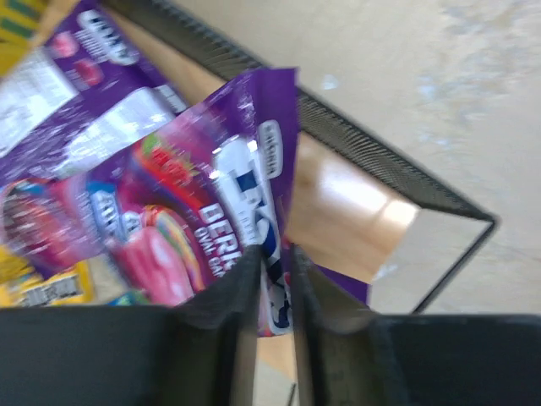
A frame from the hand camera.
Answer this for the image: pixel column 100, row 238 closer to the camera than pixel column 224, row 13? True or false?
True.
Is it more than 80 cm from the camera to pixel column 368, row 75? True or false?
False.
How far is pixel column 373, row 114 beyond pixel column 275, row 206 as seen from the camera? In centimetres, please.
25.0 cm.
